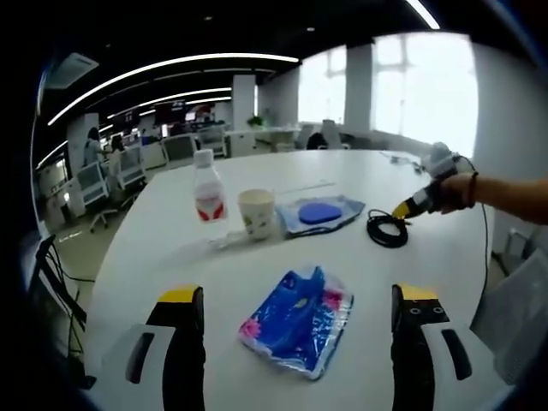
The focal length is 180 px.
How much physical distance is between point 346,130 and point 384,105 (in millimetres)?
953

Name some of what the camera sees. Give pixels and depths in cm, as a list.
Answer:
- bottle [208,188]: 26.1 cm
- blue packet [295,323]: 18.2 cm

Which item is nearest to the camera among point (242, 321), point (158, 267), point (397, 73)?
point (242, 321)

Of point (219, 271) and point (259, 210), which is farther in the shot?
point (259, 210)

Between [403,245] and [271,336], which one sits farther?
[403,245]

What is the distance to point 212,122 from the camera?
4.996 metres

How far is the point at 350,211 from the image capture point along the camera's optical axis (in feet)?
1.423

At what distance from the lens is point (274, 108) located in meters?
5.206

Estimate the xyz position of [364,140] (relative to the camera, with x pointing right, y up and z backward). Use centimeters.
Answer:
(119.8, 117.2, -271.3)

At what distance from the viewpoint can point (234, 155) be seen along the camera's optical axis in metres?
2.979

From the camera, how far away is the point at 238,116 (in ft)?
16.273

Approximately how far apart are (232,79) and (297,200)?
6.160m

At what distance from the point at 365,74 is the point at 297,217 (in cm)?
322.9

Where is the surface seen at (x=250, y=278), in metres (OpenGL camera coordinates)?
(-0.065, -0.104, -0.260)

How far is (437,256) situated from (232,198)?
0.555 meters

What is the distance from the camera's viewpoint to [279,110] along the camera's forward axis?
500.2 centimetres

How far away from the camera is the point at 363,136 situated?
2.714 metres

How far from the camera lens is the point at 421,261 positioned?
0.284 metres
